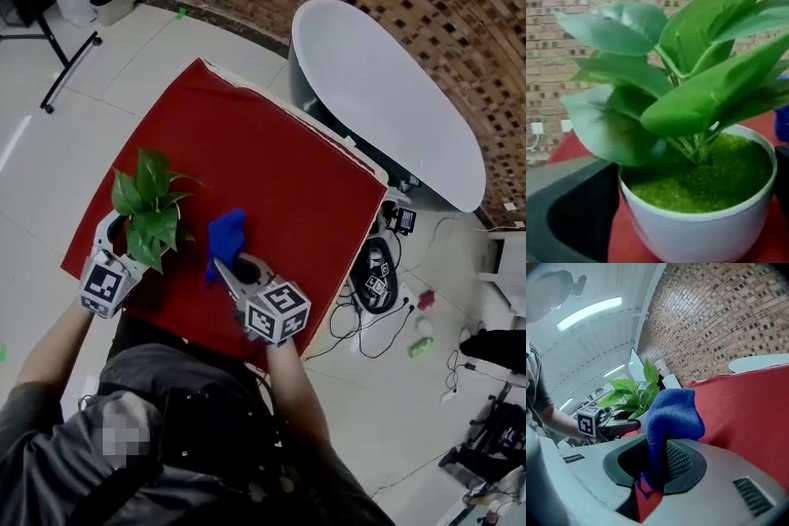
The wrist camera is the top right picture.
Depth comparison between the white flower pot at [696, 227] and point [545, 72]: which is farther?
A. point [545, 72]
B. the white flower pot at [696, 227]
A
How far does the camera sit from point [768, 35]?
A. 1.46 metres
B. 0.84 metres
A
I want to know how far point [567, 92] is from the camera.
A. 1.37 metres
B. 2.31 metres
A
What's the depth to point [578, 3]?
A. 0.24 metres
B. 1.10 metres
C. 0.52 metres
B
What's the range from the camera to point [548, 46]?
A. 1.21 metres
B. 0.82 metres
A
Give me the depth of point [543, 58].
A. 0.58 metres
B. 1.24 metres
B
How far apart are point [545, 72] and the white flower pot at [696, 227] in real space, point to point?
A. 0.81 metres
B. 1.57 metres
B
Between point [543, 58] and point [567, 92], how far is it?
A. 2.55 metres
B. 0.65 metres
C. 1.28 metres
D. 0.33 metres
D
